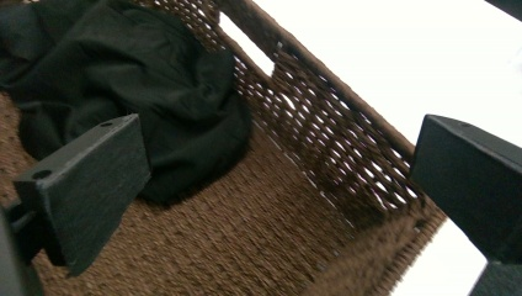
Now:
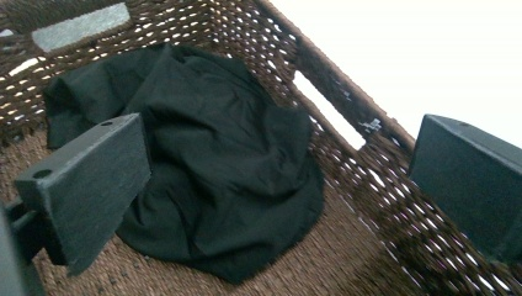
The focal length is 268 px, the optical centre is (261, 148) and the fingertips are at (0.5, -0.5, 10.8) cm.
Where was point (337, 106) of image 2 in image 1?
[249, 33]
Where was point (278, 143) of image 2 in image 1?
[206, 81]
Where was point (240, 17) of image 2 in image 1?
out of view
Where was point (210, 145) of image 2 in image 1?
[139, 77]
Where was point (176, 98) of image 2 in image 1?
[108, 37]
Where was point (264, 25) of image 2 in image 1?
out of view
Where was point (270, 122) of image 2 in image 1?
[200, 66]
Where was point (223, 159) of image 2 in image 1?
[150, 88]
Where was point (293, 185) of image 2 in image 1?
[216, 112]
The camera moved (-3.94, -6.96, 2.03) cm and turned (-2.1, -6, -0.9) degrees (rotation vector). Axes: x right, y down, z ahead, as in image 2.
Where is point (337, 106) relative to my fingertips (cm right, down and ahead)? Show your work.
Match in image 1: (249, 33)
Lens distortion: small
Corrected for the turn = (249, 33) rotated by (2.1, 6, 0.9) degrees = (279, 21)
Disparity in y = 21 − 106 = -85 px
Pixels from centre = 21 − 148 = -127 px
Depth = (focal length × move down − pixels from centre × move ahead) ÷ disparity = (268 × (-6.96) − (-127) × 2.03) ÷ (-85) = (-1865.28 − (-257.81)) ÷ (-85) = -1607.47 ÷ (-85) = 18.9 cm
Right of the camera = (x − centre x) × depth ÷ focal length = (337 − 261) × 18.9 ÷ 268 = 5.4 cm
Down from the camera = (y − centre y) × depth ÷ focal length = (106 − 148) × 18.9 ÷ 268 = -3.0 cm
Offset = (right, down, depth) − fingertips = (5.4, -3.0, 18.9) − (0.5, -0.5, 10.8) = (4.9, -2.5, 8.1) cm
Between the fingers? no
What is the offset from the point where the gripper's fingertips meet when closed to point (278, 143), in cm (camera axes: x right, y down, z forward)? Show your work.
Match in image 1: (206, 81)
Lens distortion: small
Corrected for the turn = (206, 81) rotated by (2.1, 6, 0.9) degrees = (235, 71)
Disparity in y = 71 − 143 = -72 px
Pixels from centre = 71 − 148 = -77 px
Depth = (focal length × move down − pixels from centre × move ahead) ÷ disparity = (268 × (-6.96) − (-77) × 2.03) ÷ (-72) = (-1865.28 − (-156.31)) ÷ (-72) = -1708.97 ÷ (-72) = 23.7 cm
Right of the camera = (x − centre x) × depth ÷ focal length = (278 − 261) × 23.7 ÷ 268 = 1.5 cm
Down from the camera = (y − centre y) × depth ÷ focal length = (143 − 148) × 23.7 ÷ 268 = -0.4 cm
Offset = (right, down, depth) − fingertips = (1.5, -0.4, 23.7) − (0.5, -0.5, 10.8) = (1.0, 0.1, 12.9) cm
Between the fingers? no
